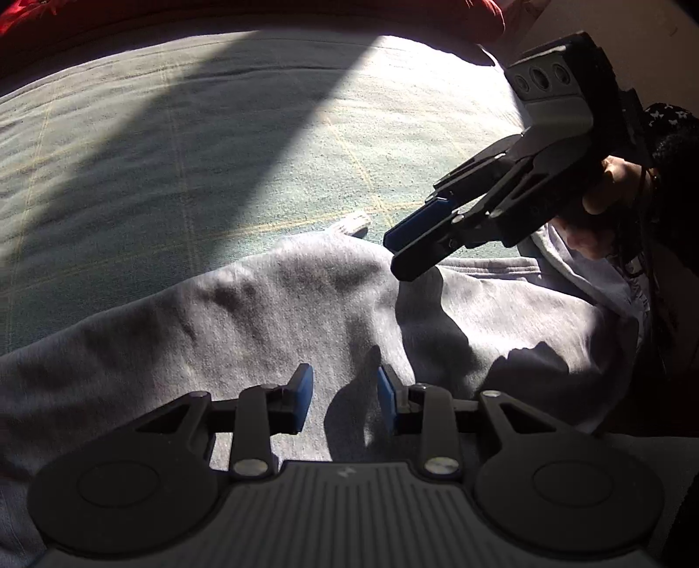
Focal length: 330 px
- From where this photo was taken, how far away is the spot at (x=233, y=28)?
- 0.374 m
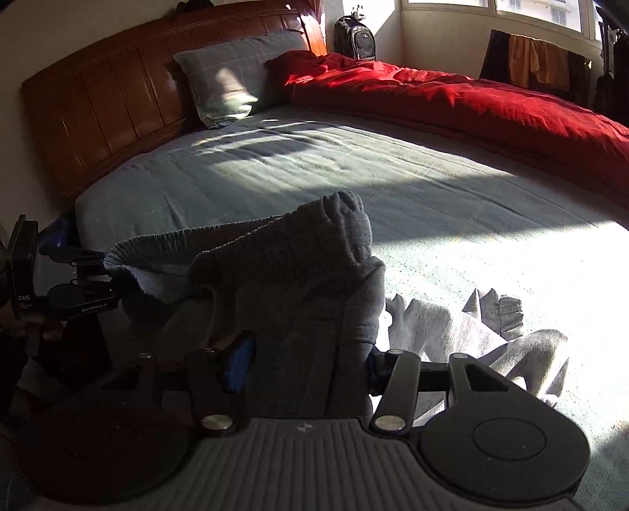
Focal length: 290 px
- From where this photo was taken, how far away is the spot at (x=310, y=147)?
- 0.665 m
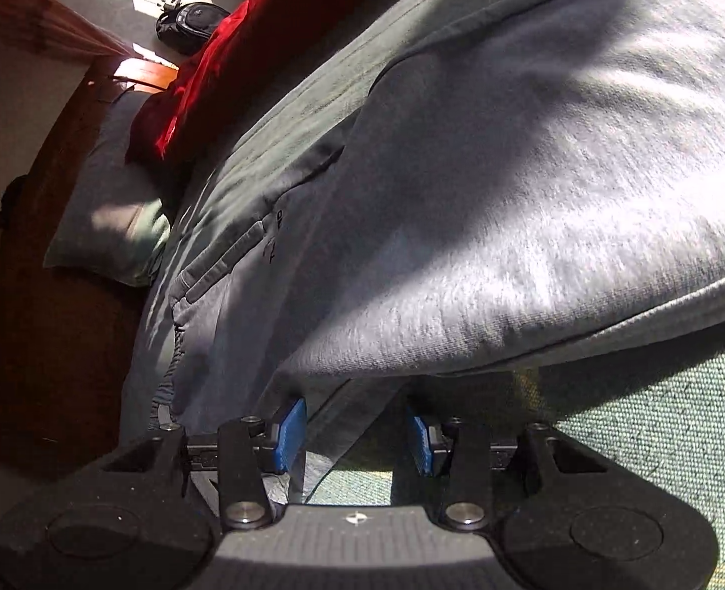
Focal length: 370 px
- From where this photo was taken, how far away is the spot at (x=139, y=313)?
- 0.978 m
